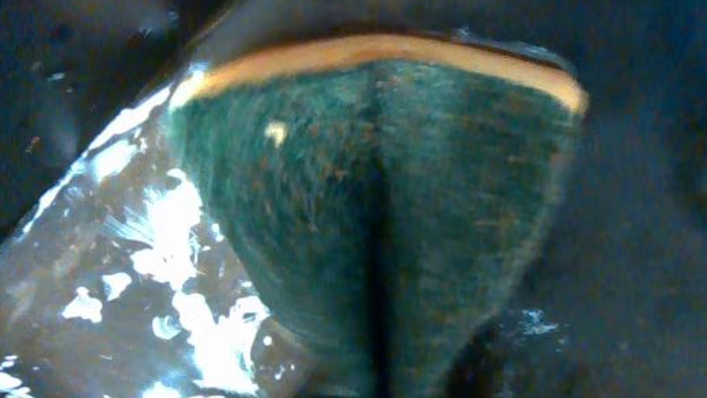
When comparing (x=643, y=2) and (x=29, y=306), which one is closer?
(x=643, y=2)

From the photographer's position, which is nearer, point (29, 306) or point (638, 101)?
point (638, 101)

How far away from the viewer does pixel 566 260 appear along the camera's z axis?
83mm

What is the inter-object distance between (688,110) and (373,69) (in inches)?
2.23

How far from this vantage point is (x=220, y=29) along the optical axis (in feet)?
0.237

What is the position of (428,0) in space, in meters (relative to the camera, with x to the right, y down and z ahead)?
(0.012, -0.032, 0.069)

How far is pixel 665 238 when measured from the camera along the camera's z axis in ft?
0.267

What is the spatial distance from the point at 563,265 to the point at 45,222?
9.8cm

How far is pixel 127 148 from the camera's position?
0.262ft

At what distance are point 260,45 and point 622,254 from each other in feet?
0.253

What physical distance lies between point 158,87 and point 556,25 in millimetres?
67

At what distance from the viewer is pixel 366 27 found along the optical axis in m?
0.071

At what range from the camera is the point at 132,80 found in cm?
7.1

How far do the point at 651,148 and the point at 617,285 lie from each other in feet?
0.093

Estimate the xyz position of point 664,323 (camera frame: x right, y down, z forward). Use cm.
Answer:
(6.5, 2.6, 8.8)

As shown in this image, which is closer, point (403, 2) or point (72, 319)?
point (403, 2)

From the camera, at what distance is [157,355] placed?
0.097 metres

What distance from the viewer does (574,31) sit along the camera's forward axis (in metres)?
0.069

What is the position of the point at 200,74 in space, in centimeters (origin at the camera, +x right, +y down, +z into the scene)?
(-2.5, -2.1, 7.4)

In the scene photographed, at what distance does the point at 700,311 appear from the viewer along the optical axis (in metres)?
0.087
